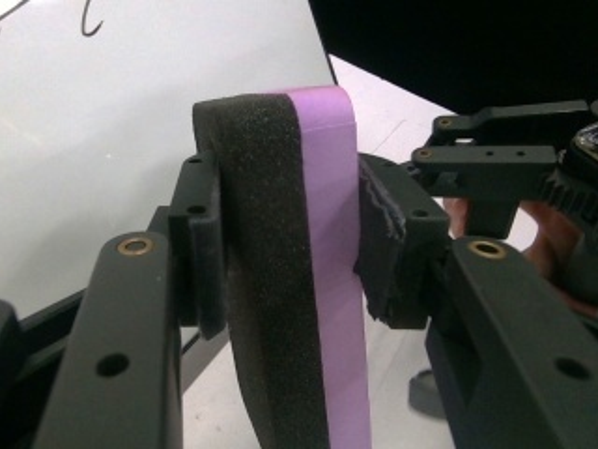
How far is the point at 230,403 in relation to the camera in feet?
0.653

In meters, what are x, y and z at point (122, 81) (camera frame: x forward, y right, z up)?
(0.162, -0.074, 0.059)

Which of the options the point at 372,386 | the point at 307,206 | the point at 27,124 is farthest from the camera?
the point at 372,386

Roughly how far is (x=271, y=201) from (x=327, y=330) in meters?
0.038

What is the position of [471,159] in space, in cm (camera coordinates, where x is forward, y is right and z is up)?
(15.8, 6.4, 2.4)

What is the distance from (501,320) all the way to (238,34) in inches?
7.91

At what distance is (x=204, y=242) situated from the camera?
0.267 ft

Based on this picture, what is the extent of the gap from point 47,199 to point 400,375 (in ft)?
0.657

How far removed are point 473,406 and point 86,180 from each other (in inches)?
5.68

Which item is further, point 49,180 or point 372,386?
point 372,386

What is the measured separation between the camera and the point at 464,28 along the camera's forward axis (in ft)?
2.539

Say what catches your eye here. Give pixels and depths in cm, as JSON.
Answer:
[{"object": "purple eraser", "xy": [327, 244], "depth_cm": 10.6}]

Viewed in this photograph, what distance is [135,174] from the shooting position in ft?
0.543

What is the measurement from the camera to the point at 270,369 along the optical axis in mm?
109

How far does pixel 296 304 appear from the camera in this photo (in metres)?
0.106

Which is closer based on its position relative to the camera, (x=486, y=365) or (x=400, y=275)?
(x=486, y=365)

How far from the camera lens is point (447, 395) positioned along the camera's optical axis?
0.262 ft

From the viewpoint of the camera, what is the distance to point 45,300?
0.448 ft
